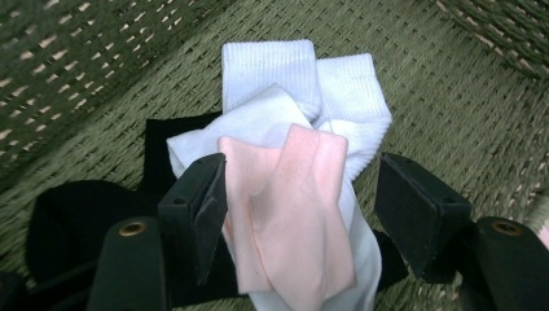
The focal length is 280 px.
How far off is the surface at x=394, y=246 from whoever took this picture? roughly 18.1 cm
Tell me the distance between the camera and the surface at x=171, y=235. roughly 6.9 cm
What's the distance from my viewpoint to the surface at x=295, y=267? roughly 13.0 cm
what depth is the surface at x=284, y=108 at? roughly 17.8 cm
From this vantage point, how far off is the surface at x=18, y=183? roughly 18.0 cm
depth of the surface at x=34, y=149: roughly 18.5 cm
